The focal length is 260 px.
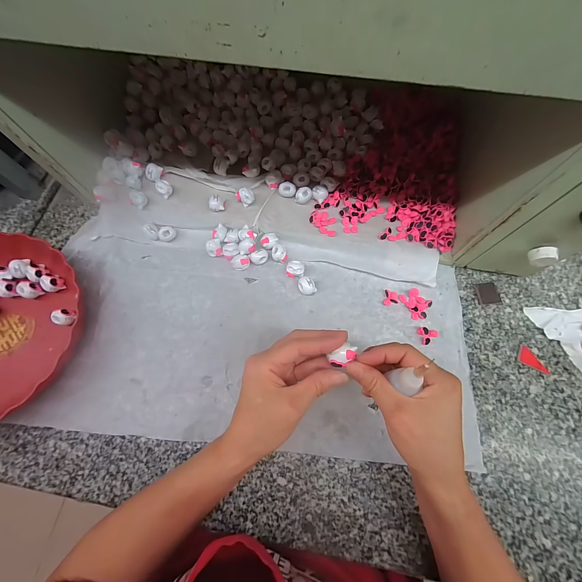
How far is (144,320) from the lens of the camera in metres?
0.354

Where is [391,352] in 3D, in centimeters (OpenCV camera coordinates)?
(8.7, 5.3, 22.5)

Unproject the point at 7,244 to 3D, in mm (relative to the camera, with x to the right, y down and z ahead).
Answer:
(-391, -65, 356)

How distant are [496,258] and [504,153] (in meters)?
0.150

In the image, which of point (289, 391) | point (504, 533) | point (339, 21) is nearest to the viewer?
point (339, 21)

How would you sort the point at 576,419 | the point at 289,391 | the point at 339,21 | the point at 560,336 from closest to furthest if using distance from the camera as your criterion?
the point at 339,21 < the point at 289,391 < the point at 576,419 < the point at 560,336

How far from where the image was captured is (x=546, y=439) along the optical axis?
0.303 metres

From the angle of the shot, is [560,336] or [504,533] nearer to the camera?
[504,533]

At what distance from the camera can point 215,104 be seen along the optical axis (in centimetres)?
44.5

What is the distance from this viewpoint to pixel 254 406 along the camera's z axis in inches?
8.21

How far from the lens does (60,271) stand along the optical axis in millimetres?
383

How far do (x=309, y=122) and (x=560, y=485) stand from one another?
0.588m

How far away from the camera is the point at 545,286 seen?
368 millimetres

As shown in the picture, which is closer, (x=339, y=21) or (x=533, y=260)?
(x=339, y=21)

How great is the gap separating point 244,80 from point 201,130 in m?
0.108

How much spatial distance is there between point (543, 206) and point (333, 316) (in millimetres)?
242

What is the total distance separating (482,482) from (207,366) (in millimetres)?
343

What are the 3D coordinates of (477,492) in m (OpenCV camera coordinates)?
(0.206, 0.222, 0.286)

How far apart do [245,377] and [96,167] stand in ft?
1.381

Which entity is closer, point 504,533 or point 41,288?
point 504,533

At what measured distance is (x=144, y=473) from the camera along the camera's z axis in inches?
11.54

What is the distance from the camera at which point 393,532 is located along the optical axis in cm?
27.4

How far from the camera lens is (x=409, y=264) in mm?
369
